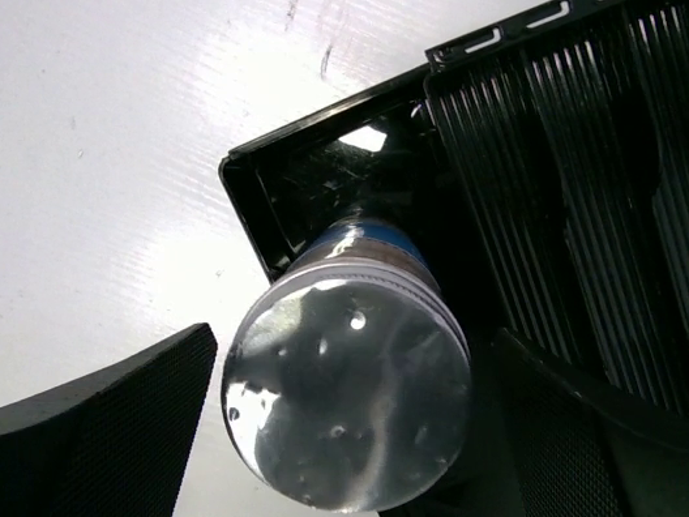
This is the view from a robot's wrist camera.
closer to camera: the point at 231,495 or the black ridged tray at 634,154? The black ridged tray at 634,154.
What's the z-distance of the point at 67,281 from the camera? Approximately 27.5 centimeters.
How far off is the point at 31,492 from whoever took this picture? Approximately 7.4 centimeters.
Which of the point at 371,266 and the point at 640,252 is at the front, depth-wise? The point at 371,266.
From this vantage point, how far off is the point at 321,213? Approximately 25.4 centimeters.
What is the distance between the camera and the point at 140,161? Approximately 26.1 centimeters.
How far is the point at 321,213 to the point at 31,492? Approximately 19.2 centimeters.
